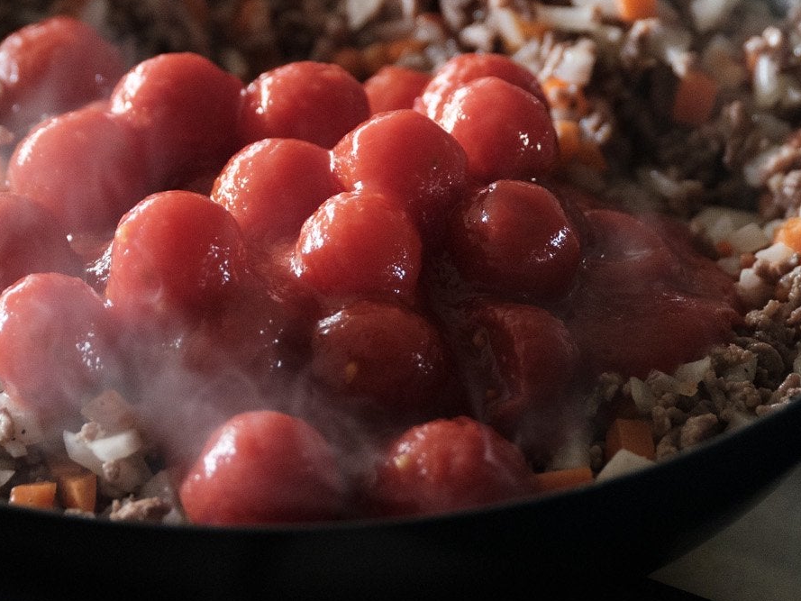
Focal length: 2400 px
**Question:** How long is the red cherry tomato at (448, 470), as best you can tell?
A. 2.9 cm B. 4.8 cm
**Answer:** A. 2.9 cm

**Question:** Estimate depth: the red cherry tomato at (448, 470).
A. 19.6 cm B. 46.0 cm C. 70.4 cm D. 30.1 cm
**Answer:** B. 46.0 cm

